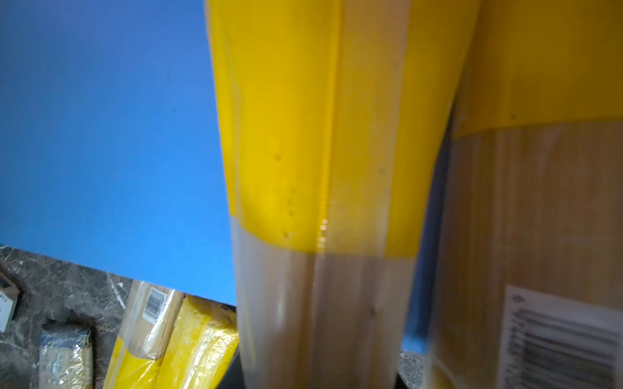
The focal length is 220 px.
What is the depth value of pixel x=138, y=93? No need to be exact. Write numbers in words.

one hundred thirty-six millimetres

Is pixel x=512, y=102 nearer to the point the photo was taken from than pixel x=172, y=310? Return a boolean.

true

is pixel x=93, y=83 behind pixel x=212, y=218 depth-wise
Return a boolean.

true

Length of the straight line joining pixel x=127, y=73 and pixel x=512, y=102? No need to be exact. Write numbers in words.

one hundred ninety-five millimetres

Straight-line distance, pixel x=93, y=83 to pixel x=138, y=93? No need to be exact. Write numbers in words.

thirty-eight millimetres

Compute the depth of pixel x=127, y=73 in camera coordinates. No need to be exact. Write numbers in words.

one hundred thirty-eight millimetres

